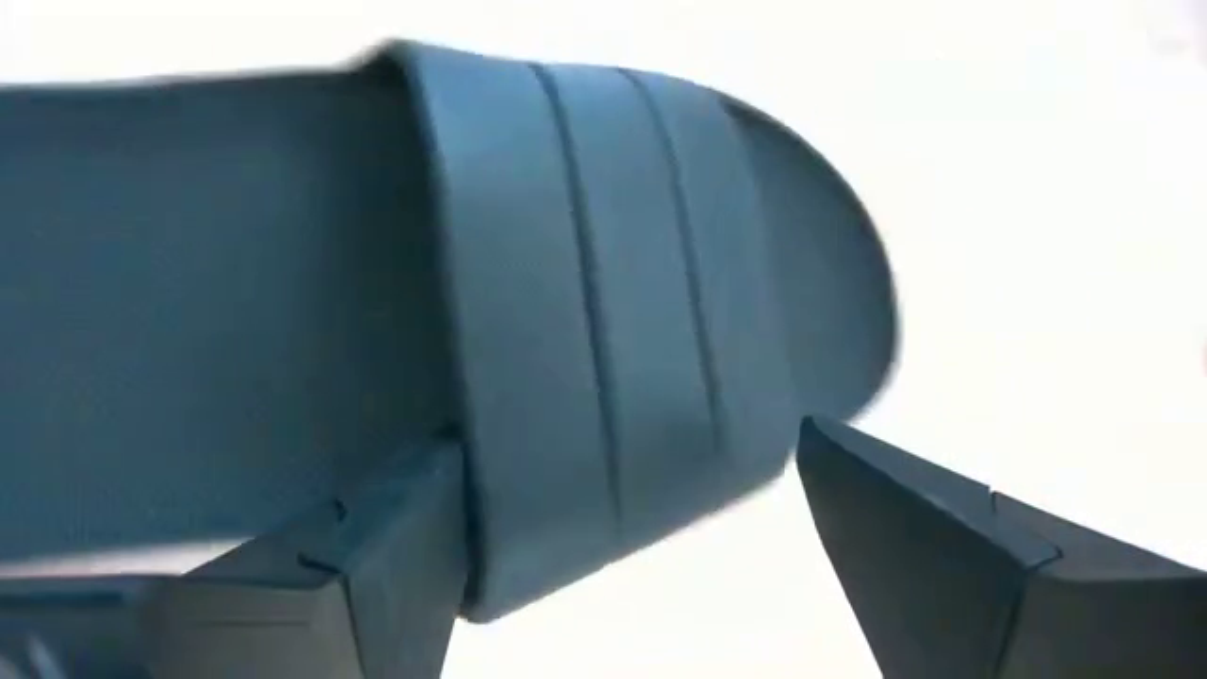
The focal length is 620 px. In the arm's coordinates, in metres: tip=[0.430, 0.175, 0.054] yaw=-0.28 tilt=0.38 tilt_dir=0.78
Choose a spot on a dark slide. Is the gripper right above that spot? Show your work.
Dark slide: at (525, 257)
Spot straight below the gripper: (659, 443)
Gap right in the image ≈ -0.025 m
Gap up in the image ≈ 0.032 m
Image right, in the arm's axes = (cos(yaw), sin(yaw)) = (cos(-0.28), sin(-0.28)) = (0.961, -0.276)
Image up, in the arm's axes = (-sin(yaw), cos(yaw)) = (0.276, 0.961)
Move = gap right · image right + gap up · image up = -0.025 · (0.961, -0.276) + 0.032 · (0.276, 0.961) = (-0.015, 0.038) m
Goal = tip + move = (0.430, 0.175) + (-0.015, 0.038) = (0.415, 0.213) m
Length of the move = √((-0.015)² + 0.038²) = 0.041 m
Lined up (within 0.02 m)? 0.041 ≥ 0.02, so no
